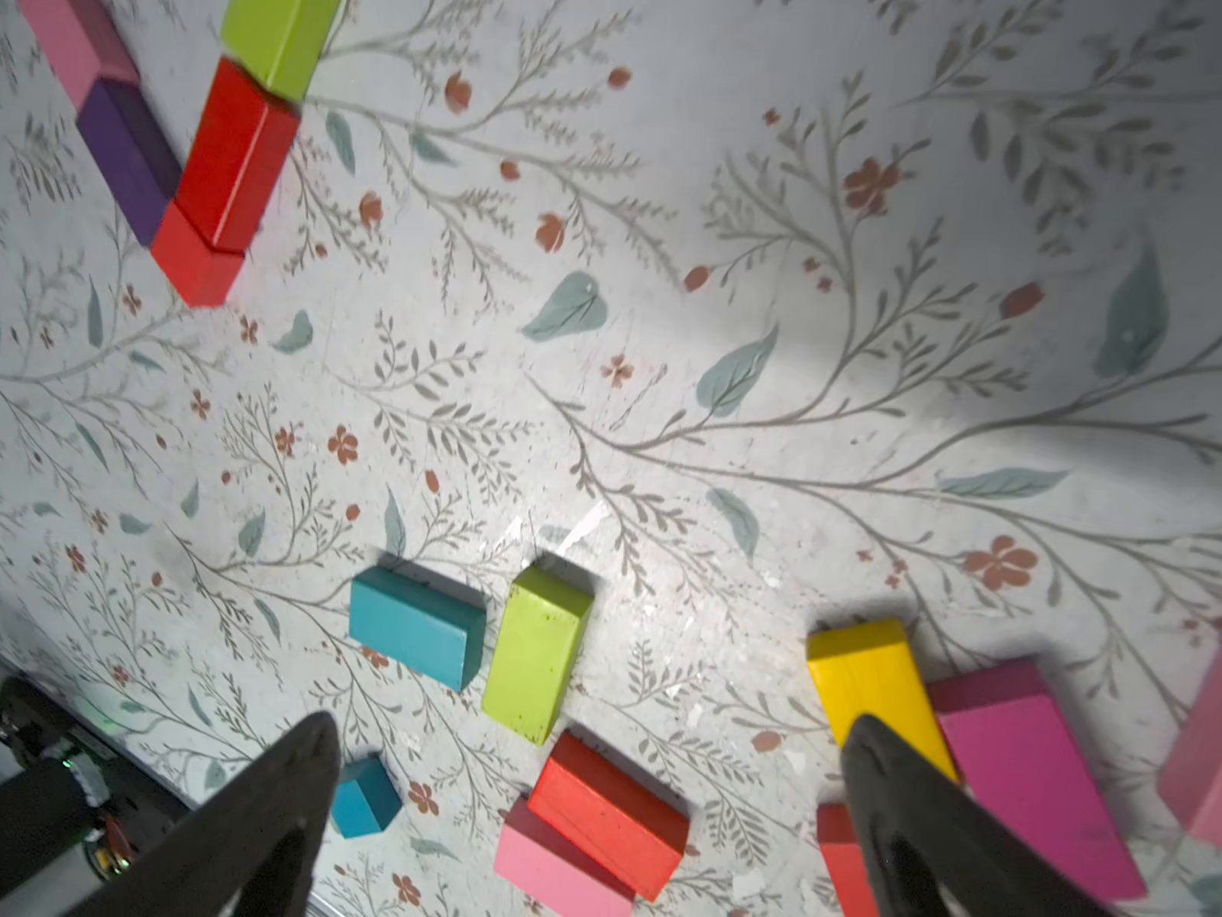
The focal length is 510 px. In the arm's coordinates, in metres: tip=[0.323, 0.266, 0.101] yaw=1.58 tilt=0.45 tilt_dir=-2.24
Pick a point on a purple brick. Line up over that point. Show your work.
Purple brick: at (121, 131)
Going straight down, the gripper lands at: (692, 556)
Gap right in the image ≈ -0.247 m
Gap up in the image ≈ 0.150 m
Image right, in the arm's axes = (cos(yaw), sin(yaw)) = (cos(1.58), sin(1.58)) = (-0.009, 1.000)
Image up, in the arm's axes = (-sin(yaw), cos(yaw)) = (-1.000, -0.009)
Move = gap right * image right + gap up * image up = -0.247 * (-0.009, 1.000) + 0.150 * (-1.000, -0.009) = (-0.148, -0.248) m
Goal = tip + move = (0.323, 0.266) + (-0.148, -0.248) = (0.175, 0.018) m
Distance to move = sqrt((-0.148)^2 + (-0.248)^2) = 0.289 m
Lined up before moving (within 0.02 m)? 0.289 >= 0.02, so no
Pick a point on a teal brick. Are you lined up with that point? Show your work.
Teal brick: at (416, 625)
Going straight down, the gripper lands at: (692, 556)
Gap right in the image ≈ -0.111 m
Gap up in the image ≈ -0.040 m
Image right, in the arm's axes = (cos(yaw), sin(yaw)) = (cos(1.58), sin(1.58)) = (-0.009, 1.000)
Image up, in the arm's axes = (-sin(yaw), cos(yaw)) = (-1.000, -0.009)
Move = gap right * image right + gap up * image up = -0.111 * (-0.009, 1.000) + (-0.040) * (-1.000, -0.009) = (0.041, -0.111) m
Goal = tip + move = (0.323, 0.266) + (0.041, -0.111) = (0.364, 0.155) m
Distance to move = sqrt(0.041^2 + (-0.111)^2) = 0.118 m
Lined up (within 0.02 m)? 0.118 >= 0.02, so no
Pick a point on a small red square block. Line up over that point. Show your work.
Small red square block: at (202, 269)
Going straight down, the gripper lands at: (692, 556)
Gap right in the image ≈ -0.208 m
Gap up in the image ≈ 0.096 m
Image right, in the arm's axes = (cos(yaw), sin(yaw)) = (cos(1.58), sin(1.58)) = (-0.009, 1.000)
Image up, in the arm's axes = (-sin(yaw), cos(yaw)) = (-1.000, -0.009)
Move = gap right * image right + gap up * image up = -0.208 * (-0.009, 1.000) + 0.096 * (-1.000, -0.009) = (-0.094, -0.209) m
Goal = tip + move = (0.323, 0.266) + (-0.094, -0.209) = (0.229, 0.057) m
Distance to move = sqrt((-0.094)^2 + (-0.209)^2) = 0.229 m
Lined up before moving (within 0.02 m)? 0.229 >= 0.02, so no
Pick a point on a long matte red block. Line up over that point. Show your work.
Long matte red block: at (839, 845)
Going straight down, the gripper lands at: (692, 556)
Gap right in the image ≈ 0.053 m
Gap up in the image ≈ -0.079 m
Image right, in the arm's axes = (cos(yaw), sin(yaw)) = (cos(1.58), sin(1.58)) = (-0.009, 1.000)
Image up, in the arm's axes = (-sin(yaw), cos(yaw)) = (-1.000, -0.009)
Move = gap right * image right + gap up * image up = 0.053 * (-0.009, 1.000) + (-0.079) * (-1.000, -0.009) = (0.079, 0.054) m
Goal = tip + move = (0.323, 0.266) + (0.079, 0.054) = (0.402, 0.320) m
Distance to move = sqrt(0.079^2 + 0.054^2) = 0.096 m
Lined up before moving (within 0.02 m)? 0.096 >= 0.02, so no
